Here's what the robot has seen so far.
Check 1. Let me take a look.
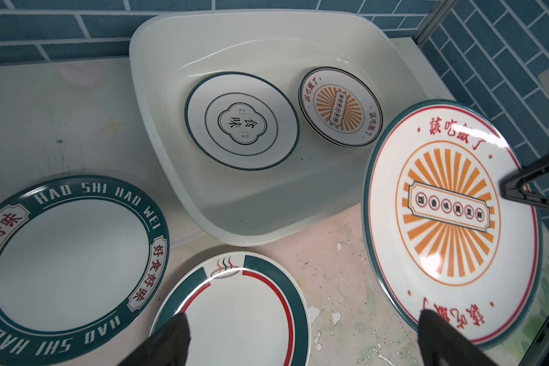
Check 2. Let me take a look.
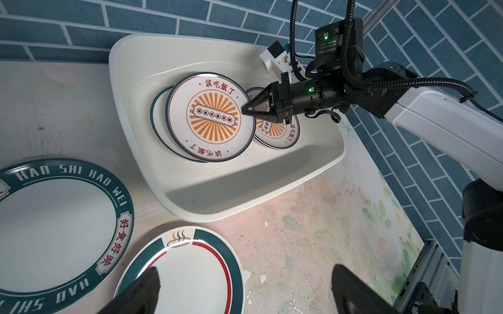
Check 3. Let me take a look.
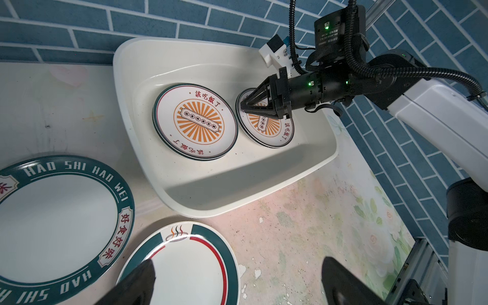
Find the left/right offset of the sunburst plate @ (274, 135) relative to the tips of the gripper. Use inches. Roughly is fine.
right: 4 in
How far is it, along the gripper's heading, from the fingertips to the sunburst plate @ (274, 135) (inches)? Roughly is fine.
15 in
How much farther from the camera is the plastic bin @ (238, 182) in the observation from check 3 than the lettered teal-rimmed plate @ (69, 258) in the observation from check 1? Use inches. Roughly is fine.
5 in
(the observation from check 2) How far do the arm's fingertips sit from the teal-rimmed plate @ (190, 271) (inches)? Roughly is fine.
9 in
